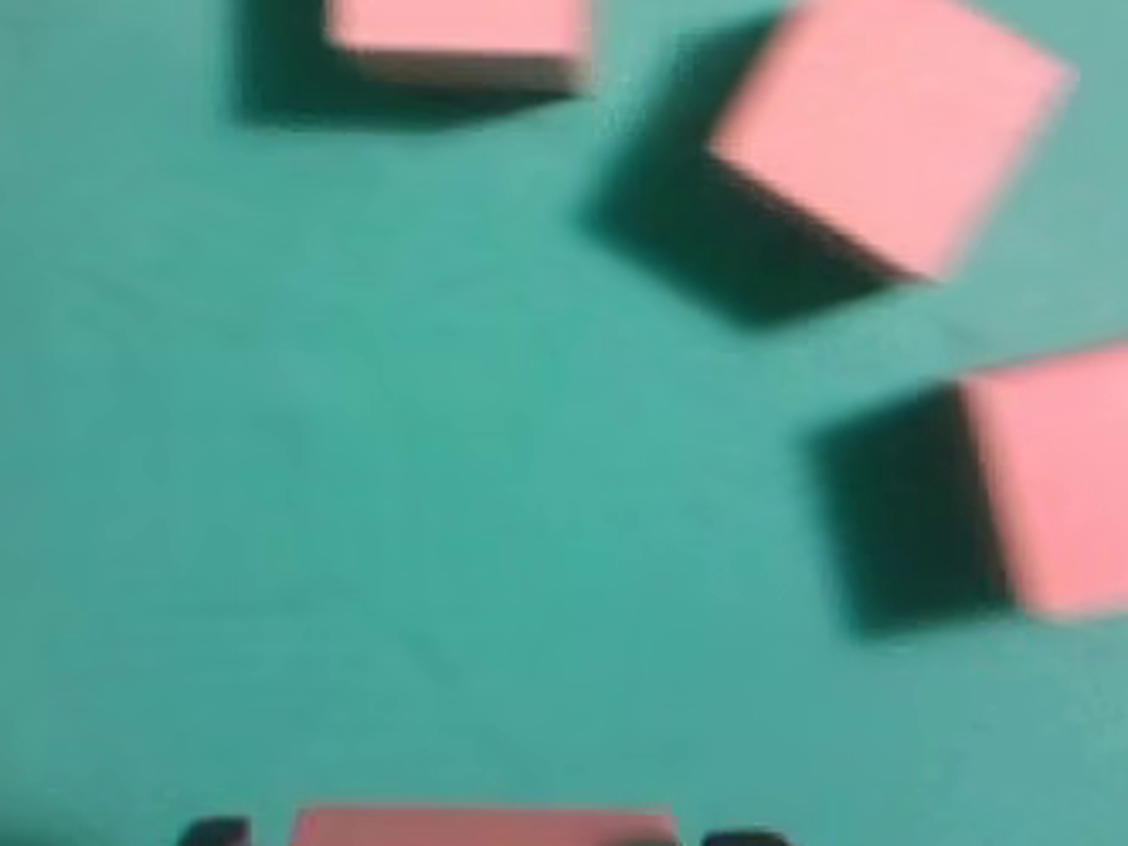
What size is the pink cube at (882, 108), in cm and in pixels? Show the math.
Physical size ≈ 3.2 cm
Edge pixels: (775, 38), (1000, 185)
Size in the image = √((1000 − 775)² + (185 − 38)²) = 269 px
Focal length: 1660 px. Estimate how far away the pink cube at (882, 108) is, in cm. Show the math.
Distance = focal length × physical size / size in the image = 1660 × 3.2 / 269 = 19.7 cm
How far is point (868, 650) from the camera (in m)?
0.23
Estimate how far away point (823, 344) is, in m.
0.23
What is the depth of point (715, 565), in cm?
23.5
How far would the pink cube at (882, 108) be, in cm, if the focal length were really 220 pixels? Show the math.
Distance = focal length × physical size / size in the image = 220 × 3.2 / 269 = 2.6 cm
